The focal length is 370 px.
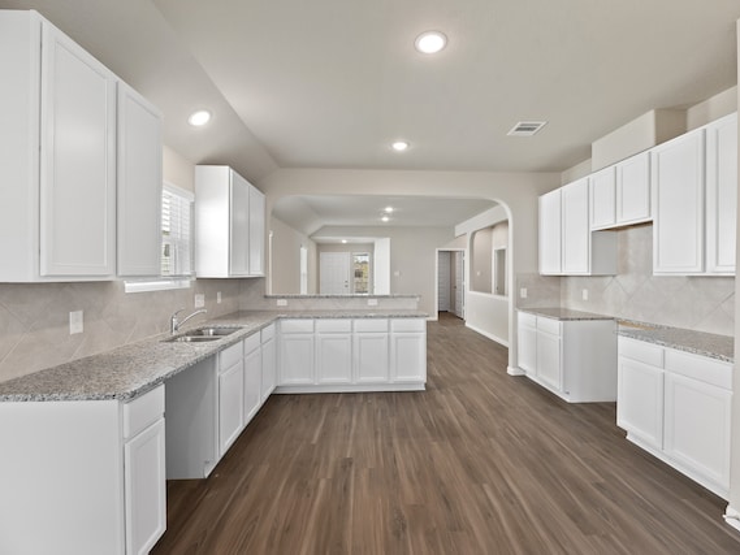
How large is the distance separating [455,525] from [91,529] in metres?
1.63

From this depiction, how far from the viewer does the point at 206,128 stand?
3.03 meters

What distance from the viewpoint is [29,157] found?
1.42 m

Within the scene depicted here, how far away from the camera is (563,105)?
293 cm

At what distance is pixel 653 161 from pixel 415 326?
2593 millimetres

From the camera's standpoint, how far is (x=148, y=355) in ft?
7.15

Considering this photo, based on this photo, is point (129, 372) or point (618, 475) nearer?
point (129, 372)

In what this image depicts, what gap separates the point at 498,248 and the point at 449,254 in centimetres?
444

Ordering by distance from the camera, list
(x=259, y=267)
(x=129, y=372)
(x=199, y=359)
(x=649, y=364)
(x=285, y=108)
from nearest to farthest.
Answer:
(x=129, y=372), (x=199, y=359), (x=649, y=364), (x=285, y=108), (x=259, y=267)

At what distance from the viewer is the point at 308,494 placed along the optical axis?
2.27 metres

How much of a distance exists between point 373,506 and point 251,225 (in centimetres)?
296

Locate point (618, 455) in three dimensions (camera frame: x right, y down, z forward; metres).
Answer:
(1.83, 1.31, 2.67)

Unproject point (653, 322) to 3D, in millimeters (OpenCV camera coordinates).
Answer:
(2574, 412, 3280)

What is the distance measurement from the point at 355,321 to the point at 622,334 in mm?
2477

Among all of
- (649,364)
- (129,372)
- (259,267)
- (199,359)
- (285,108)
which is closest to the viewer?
(129,372)

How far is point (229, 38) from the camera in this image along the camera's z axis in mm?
2165

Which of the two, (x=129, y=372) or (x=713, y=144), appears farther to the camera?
(x=713, y=144)

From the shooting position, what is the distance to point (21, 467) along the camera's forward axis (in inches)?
56.8

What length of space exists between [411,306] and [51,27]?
3925 mm

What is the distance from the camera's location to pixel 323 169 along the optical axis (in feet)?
15.4

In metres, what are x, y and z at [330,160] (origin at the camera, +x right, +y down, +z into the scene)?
(-0.45, -1.37, 4.37)

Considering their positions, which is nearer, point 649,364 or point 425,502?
point 425,502

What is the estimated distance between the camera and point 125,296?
250 cm
